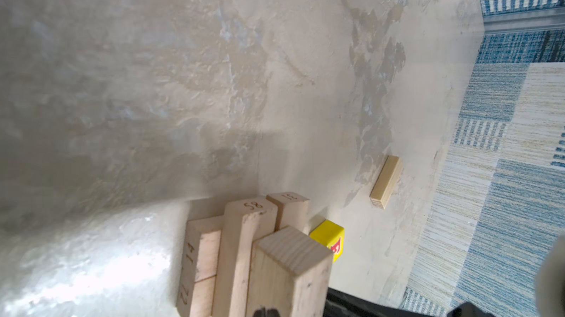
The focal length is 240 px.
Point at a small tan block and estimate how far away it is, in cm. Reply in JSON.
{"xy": [392, 169], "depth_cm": 30.0}
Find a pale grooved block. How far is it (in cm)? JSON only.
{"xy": [291, 260], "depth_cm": 10.9}
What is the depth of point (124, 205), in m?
0.100
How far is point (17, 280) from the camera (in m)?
0.082
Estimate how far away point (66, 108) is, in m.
0.080
